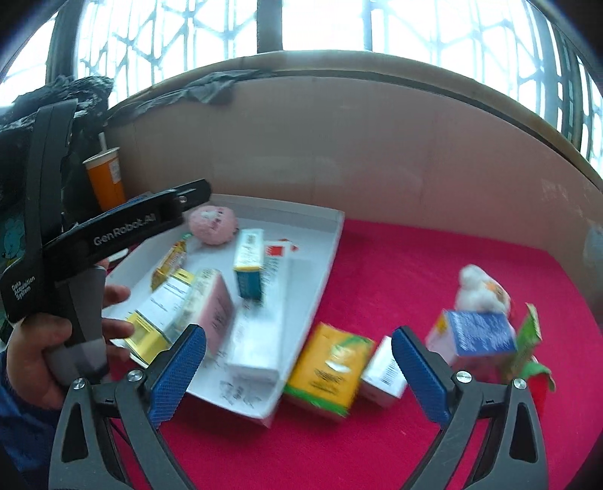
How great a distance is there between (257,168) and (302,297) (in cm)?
25.1

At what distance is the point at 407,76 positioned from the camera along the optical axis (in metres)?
0.265

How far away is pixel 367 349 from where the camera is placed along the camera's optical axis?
0.568 feet

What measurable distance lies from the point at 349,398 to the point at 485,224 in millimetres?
428

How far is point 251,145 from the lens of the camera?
0.358m

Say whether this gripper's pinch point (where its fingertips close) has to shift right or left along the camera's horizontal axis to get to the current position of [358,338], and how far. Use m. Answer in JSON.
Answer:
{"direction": "right", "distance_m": 0.049}

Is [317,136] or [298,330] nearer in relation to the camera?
[298,330]

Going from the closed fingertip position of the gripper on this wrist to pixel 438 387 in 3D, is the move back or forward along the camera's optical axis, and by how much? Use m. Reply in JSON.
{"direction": "back", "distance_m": 0.068}

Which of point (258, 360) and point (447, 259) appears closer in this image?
point (258, 360)

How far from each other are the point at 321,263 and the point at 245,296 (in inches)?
4.89

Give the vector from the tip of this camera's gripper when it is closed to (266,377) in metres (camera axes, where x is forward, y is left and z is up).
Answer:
(0.037, 0.026, -0.056)

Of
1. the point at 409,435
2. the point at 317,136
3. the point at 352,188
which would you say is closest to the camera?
the point at 409,435

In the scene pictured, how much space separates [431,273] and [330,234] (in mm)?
165

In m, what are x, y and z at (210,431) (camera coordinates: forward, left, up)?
(0.142, 0.072, -0.140)

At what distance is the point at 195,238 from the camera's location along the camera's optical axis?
0.354 metres

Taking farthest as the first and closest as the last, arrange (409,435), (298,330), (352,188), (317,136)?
1. (352,188)
2. (317,136)
3. (298,330)
4. (409,435)

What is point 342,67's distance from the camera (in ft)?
0.910

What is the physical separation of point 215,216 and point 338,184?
0.681ft

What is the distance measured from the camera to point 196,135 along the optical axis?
1.171 ft

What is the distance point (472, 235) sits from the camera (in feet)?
1.208

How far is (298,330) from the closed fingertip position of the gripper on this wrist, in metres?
0.098

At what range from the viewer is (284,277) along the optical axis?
9.56 inches

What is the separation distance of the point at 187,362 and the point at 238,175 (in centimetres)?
37.4

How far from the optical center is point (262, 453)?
5.15 inches

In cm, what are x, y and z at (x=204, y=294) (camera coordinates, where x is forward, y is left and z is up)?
(19.3, 8.3, -3.0)

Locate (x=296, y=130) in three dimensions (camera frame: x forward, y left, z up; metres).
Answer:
(0.332, 0.003, 0.208)
